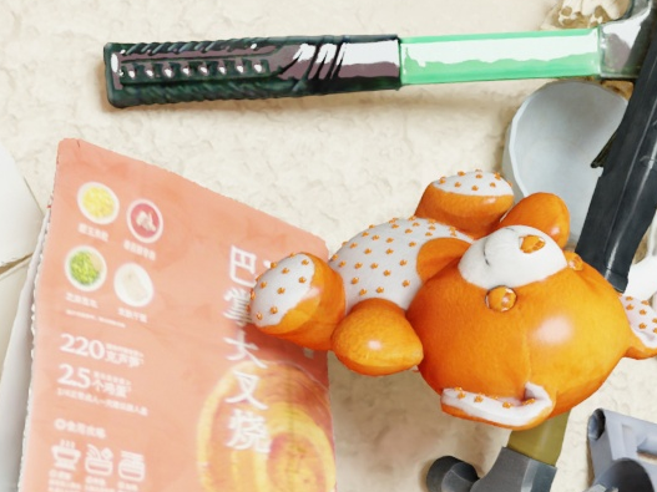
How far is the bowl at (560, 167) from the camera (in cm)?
71.0
